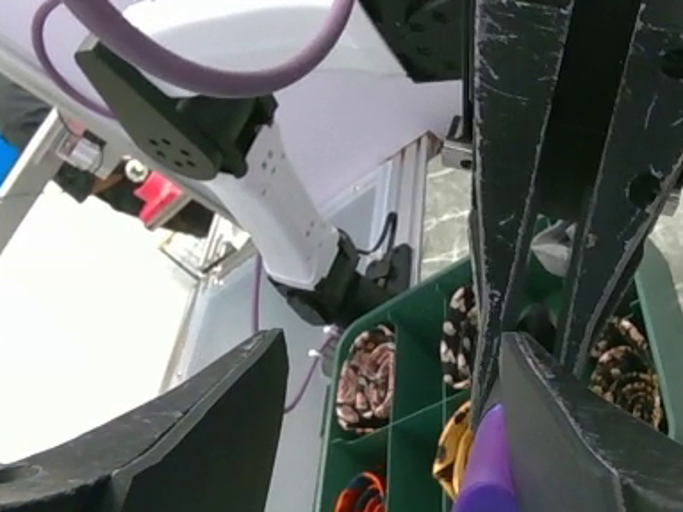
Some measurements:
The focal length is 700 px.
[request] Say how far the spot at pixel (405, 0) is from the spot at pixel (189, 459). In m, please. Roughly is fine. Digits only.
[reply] 0.23
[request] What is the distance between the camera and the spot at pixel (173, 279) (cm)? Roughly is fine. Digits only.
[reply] 281
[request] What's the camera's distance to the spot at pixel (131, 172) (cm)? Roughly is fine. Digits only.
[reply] 175
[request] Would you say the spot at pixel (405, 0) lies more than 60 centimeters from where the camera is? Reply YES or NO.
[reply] NO
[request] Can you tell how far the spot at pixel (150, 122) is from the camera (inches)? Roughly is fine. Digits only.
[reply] 18
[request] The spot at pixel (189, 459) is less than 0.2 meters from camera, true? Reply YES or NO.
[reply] YES
